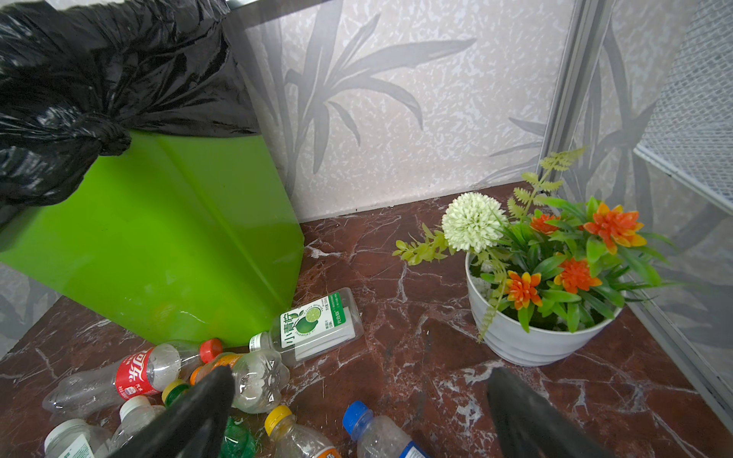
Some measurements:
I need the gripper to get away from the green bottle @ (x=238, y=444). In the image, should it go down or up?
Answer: up
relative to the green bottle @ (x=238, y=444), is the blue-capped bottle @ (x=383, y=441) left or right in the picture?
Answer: right
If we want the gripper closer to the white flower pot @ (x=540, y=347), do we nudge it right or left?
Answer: right
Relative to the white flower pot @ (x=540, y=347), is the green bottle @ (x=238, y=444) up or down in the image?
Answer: down
